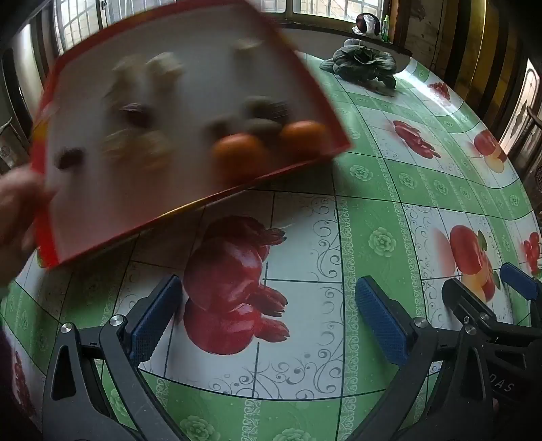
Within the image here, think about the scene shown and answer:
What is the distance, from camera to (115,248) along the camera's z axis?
4.97 inches

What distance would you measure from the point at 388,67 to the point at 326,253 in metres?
0.456

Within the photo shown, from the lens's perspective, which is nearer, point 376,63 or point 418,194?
point 418,194

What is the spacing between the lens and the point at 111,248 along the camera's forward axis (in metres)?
0.126

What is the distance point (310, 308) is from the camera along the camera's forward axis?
0.107 metres

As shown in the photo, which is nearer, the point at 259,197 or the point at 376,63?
the point at 259,197

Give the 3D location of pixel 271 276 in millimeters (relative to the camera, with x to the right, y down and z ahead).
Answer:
(2, 31, 118)

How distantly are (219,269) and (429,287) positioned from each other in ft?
0.467

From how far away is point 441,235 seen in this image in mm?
132

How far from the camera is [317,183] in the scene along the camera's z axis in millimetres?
161

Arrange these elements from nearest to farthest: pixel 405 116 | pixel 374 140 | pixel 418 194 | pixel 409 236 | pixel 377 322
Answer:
pixel 377 322 < pixel 409 236 < pixel 418 194 < pixel 374 140 < pixel 405 116

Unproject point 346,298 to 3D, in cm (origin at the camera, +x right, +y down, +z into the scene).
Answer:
(4.5, 4.4, 11.0)

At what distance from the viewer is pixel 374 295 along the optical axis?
0.087 m

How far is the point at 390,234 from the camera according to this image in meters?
0.134

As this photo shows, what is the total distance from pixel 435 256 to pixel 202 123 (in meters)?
0.205

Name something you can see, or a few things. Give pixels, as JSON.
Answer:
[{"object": "red-rimmed white tray", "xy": [190, 44]}]

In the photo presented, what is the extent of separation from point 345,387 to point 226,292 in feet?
0.285

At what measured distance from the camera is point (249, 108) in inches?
5.72
